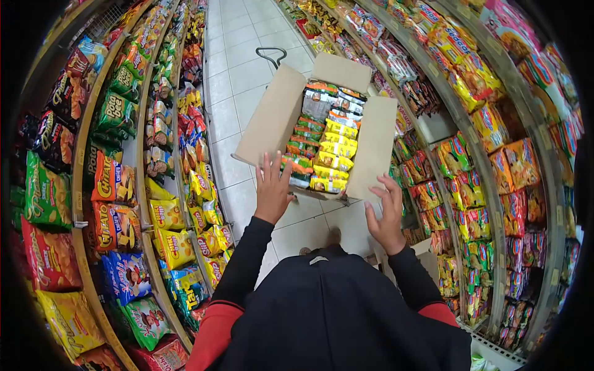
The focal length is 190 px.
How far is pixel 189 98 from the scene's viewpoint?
1.323 metres

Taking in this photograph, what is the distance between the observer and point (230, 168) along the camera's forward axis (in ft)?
4.834

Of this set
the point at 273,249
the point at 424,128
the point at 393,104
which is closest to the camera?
the point at 393,104

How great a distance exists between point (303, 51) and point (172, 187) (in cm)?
183.5

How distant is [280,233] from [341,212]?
462 millimetres

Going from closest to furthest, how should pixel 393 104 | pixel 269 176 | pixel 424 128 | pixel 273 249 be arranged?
pixel 269 176, pixel 393 104, pixel 424 128, pixel 273 249

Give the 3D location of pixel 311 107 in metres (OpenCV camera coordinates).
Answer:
(0.040, -0.255, 0.612)

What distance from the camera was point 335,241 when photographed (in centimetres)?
123.8

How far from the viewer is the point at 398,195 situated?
0.318 metres

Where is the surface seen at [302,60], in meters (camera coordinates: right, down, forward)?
(0.030, -1.333, 1.763)

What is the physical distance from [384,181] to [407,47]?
57.6 centimetres

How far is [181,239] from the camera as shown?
27.34 inches

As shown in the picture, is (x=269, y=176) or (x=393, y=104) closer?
(x=269, y=176)

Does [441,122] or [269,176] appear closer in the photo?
[269,176]

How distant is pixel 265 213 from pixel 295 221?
3.120 feet

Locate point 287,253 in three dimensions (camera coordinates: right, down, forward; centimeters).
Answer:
(-8.9, 50.4, 128.8)

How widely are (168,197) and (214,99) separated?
3.960 ft

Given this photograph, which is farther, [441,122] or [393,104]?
[441,122]

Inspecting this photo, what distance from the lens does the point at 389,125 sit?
477mm

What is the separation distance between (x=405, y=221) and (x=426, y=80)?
2.769ft

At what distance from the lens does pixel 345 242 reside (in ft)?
3.865

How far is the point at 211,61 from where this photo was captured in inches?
70.78

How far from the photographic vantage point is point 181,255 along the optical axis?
0.658 meters
